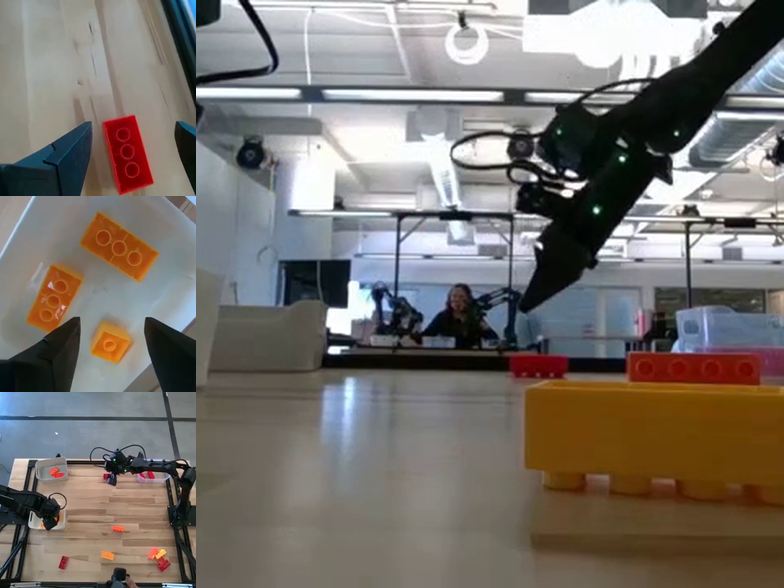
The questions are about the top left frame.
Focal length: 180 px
**Move the end effector until it points at the red studded brick at pixel (127, 154) — how far in each direction, sideways and vertical? (in inches) No need to be exact. Count right and up as positive.**
(+0, -2)

